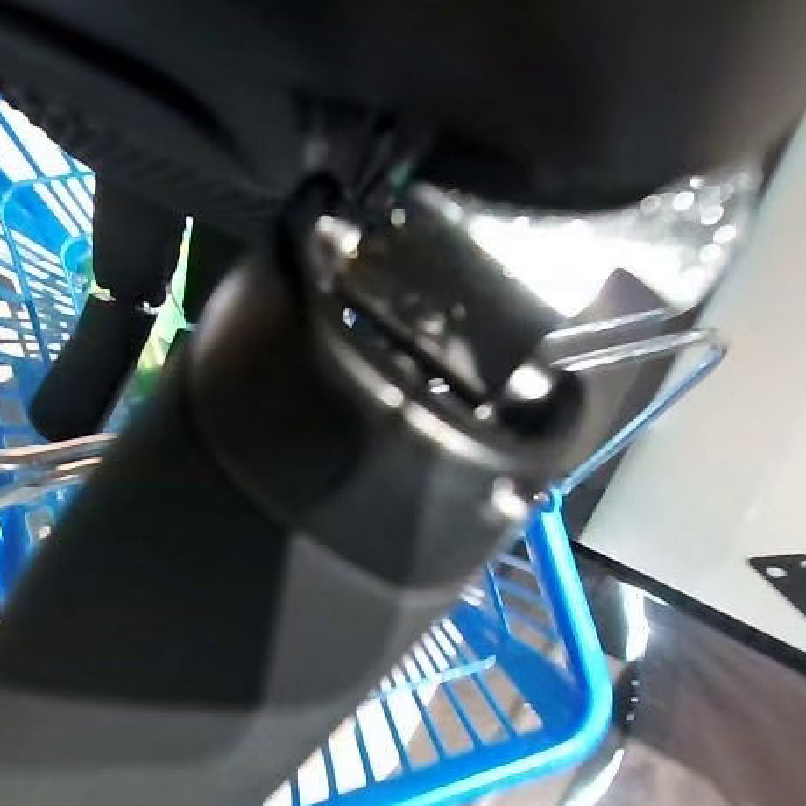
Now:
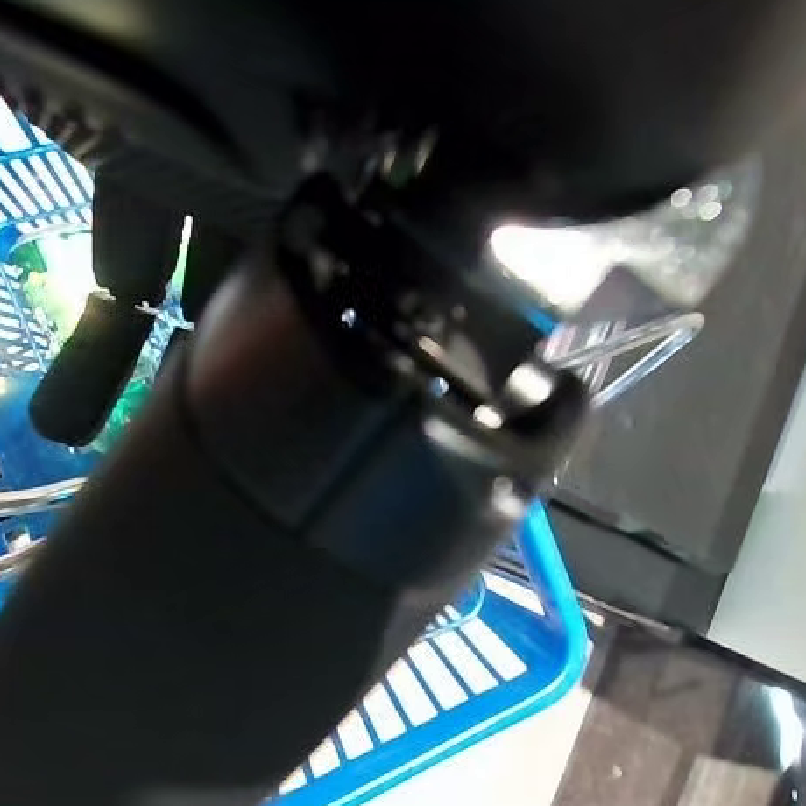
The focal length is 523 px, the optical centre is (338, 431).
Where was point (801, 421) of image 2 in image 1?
[667, 384]
